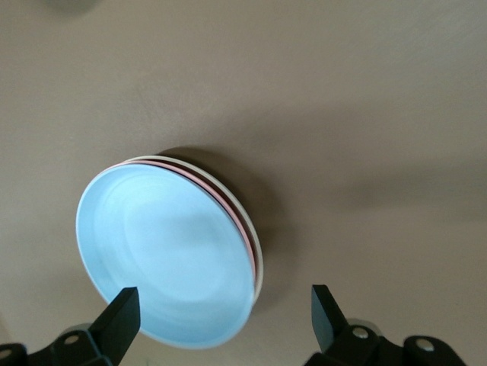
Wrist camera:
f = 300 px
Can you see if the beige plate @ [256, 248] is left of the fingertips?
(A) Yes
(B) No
B
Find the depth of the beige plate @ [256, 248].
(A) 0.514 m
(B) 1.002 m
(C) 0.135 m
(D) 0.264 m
D
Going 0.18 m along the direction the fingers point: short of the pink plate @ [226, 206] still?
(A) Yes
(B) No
B
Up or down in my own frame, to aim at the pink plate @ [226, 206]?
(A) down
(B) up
B
